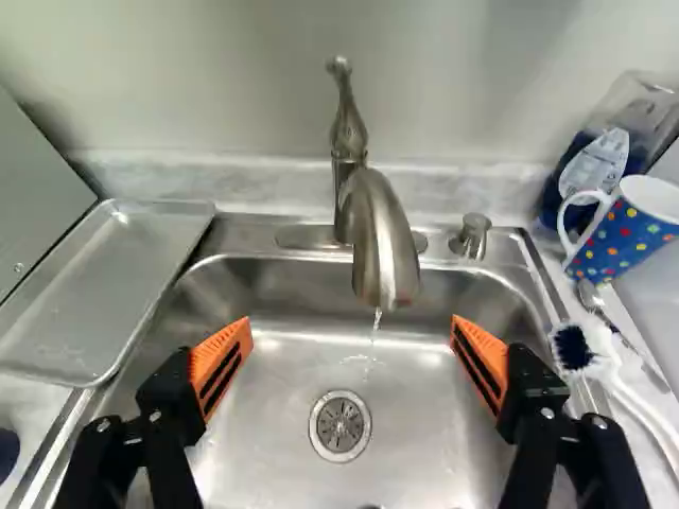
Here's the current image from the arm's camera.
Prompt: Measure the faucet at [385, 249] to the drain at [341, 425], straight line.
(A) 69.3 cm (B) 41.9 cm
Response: B

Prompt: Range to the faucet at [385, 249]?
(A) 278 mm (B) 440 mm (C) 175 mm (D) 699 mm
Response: C

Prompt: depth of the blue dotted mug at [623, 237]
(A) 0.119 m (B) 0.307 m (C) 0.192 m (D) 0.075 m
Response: B

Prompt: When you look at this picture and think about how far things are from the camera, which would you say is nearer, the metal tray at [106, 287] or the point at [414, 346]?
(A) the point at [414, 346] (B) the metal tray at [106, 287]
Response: B

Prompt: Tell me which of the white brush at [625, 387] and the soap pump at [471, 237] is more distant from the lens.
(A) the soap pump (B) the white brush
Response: A

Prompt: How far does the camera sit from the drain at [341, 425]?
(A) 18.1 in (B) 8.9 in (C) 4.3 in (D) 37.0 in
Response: A

